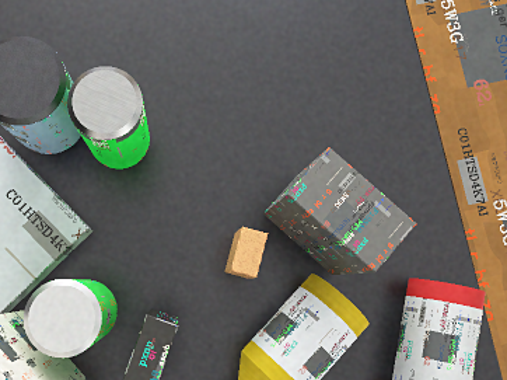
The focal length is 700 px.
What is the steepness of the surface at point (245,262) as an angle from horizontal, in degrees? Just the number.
0

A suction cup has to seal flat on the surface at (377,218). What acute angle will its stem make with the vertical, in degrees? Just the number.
0

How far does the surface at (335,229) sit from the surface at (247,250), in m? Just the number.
0.09

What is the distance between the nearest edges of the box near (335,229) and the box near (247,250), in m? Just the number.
0.02

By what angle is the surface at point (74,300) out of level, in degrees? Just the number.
0

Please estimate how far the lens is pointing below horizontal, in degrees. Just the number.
80

